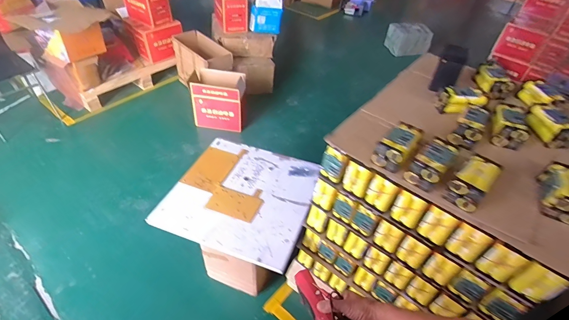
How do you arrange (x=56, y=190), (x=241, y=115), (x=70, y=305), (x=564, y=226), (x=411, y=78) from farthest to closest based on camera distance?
1. (x=241, y=115)
2. (x=56, y=190)
3. (x=70, y=305)
4. (x=411, y=78)
5. (x=564, y=226)

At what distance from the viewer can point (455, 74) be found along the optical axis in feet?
3.623

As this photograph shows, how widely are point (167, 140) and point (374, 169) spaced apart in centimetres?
181.8

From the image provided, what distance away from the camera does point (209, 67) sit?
2.448 meters

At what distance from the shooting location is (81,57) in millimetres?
2365

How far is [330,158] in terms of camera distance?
97.6cm

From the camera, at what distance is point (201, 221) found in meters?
1.288

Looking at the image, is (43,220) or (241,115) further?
(241,115)

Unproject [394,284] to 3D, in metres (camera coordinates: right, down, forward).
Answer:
(0.378, 0.431, 1.077)

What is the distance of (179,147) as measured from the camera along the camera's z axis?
2325 millimetres

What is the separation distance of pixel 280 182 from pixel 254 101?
140.7 centimetres

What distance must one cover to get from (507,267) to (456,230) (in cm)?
13.6

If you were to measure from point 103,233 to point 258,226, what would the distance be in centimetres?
103.2

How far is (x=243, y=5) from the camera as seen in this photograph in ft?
8.547

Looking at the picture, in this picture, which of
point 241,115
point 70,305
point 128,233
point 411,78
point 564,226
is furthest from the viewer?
point 241,115

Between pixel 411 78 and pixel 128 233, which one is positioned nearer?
pixel 411 78

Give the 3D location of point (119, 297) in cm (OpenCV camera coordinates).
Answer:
(-79.9, 66.2, 147.9)

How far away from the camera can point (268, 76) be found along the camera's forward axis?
9.393 ft

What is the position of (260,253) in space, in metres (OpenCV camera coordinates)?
(-0.093, 0.355, 1.176)

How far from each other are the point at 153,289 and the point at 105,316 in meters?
0.240

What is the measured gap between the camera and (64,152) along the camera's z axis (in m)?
2.218

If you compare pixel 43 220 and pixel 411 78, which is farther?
pixel 43 220

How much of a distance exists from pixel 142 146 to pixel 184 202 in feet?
3.535
